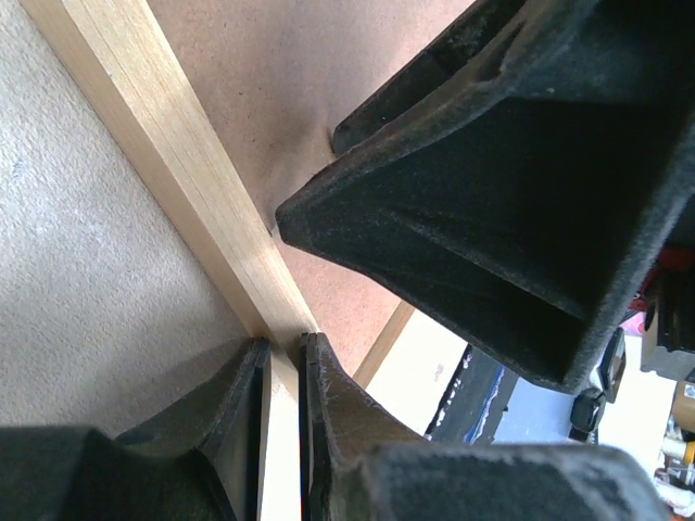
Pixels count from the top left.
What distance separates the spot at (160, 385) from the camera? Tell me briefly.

123 mm or so.

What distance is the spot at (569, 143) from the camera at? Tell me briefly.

Looks like 75 mm.

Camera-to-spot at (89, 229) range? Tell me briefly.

The camera is 99 mm from the spot at (89, 229).

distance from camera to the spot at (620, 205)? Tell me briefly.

It's roughly 76 mm from the lens.

